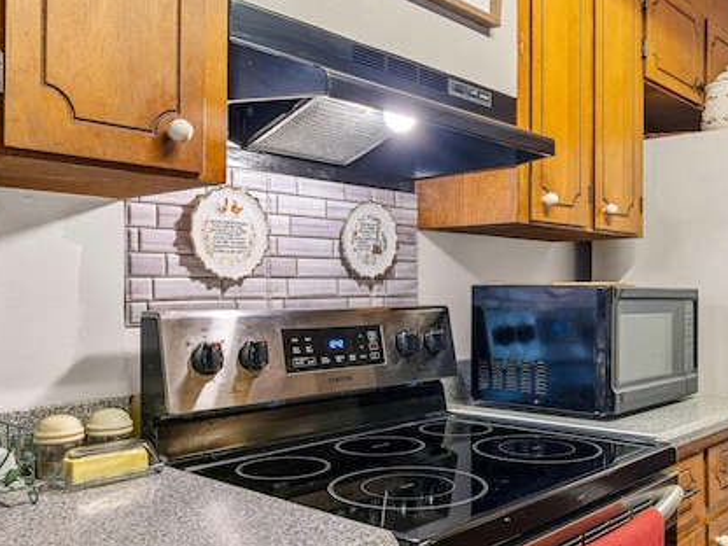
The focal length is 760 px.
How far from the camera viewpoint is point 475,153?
5.60 ft

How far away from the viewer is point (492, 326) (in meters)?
1.98

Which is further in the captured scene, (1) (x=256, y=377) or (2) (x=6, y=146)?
(1) (x=256, y=377)

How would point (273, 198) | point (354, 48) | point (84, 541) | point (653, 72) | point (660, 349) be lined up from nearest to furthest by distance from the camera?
1. point (84, 541)
2. point (354, 48)
3. point (273, 198)
4. point (660, 349)
5. point (653, 72)

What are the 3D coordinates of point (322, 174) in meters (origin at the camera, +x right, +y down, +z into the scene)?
(-0.09, -0.23, 1.79)

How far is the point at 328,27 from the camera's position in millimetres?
1371

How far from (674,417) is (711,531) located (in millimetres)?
294

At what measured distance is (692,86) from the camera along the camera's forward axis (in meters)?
2.61

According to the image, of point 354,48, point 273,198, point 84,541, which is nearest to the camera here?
point 84,541

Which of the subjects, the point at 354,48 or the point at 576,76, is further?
the point at 576,76

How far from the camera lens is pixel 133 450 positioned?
122 cm

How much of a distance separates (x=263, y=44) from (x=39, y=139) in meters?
0.40

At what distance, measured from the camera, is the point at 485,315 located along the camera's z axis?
1991 millimetres

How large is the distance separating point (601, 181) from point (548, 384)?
627mm

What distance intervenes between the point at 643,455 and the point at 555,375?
455mm

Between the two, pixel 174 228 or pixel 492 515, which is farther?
pixel 174 228

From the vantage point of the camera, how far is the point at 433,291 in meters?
2.09

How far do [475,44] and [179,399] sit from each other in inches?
38.5

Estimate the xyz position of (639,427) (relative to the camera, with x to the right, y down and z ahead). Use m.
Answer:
(0.62, 0.35, 1.68)

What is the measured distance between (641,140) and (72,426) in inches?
72.2

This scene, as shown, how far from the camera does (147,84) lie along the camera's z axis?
42.0 inches

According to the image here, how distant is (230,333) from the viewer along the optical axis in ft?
4.68

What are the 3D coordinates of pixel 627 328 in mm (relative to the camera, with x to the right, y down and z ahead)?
(651, 136, 1846)
